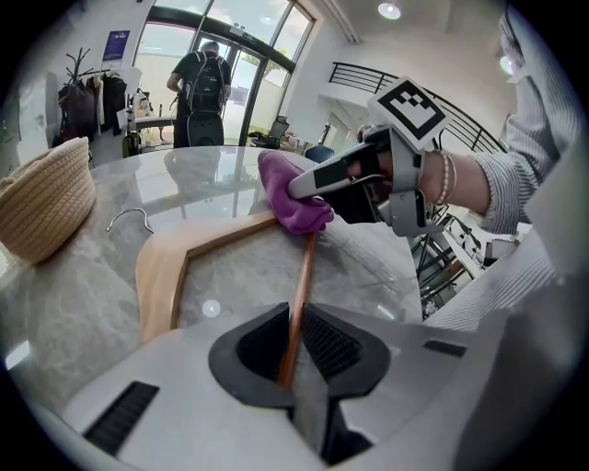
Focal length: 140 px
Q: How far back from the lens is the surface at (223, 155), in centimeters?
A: 35.7 cm
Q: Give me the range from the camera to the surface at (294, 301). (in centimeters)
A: 11.6 cm
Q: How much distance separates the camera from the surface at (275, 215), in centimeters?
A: 18.2 cm
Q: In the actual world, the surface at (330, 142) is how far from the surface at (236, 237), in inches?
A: 256.8 in
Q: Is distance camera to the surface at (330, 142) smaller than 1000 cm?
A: yes
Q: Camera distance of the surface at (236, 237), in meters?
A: 0.147 m
